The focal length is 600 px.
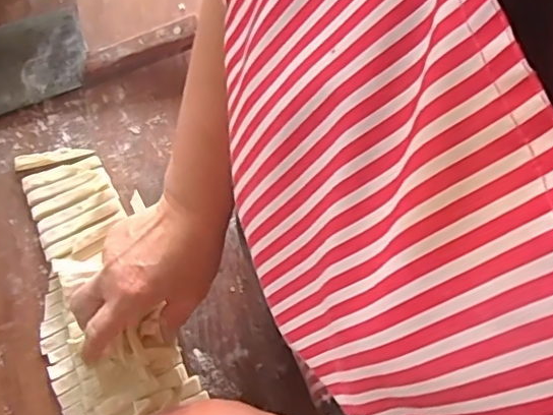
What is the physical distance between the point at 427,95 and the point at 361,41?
34mm

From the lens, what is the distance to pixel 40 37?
553mm

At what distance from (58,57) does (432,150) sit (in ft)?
1.491

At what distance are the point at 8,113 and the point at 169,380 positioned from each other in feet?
0.928

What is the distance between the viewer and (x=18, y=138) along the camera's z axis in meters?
0.520

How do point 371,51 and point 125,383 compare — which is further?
point 125,383

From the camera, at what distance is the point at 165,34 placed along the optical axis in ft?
1.784

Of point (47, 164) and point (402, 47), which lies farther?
point (47, 164)

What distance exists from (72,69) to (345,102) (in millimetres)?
401

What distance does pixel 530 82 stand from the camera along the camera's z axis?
164 millimetres

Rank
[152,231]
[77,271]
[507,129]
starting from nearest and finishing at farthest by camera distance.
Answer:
[507,129] → [152,231] → [77,271]

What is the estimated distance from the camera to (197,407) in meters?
0.406

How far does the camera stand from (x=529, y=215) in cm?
16.8

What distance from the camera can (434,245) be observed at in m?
0.190

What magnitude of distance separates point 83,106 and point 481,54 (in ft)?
1.445

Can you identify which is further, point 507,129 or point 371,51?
point 371,51

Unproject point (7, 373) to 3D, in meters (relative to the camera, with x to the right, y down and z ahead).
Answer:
(-0.213, 0.132, 0.455)

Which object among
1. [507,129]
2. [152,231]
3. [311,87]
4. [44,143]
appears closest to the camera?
[507,129]

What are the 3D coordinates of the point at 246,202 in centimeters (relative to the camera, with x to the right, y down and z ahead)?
(-1.4, -0.2, 28.1)

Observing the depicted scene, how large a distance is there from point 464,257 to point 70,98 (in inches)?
17.56

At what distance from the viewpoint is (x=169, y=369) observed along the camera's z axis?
45.7cm

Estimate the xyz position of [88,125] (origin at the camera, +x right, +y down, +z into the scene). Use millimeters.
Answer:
(-173, -76, 533)

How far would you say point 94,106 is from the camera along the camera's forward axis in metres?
0.541
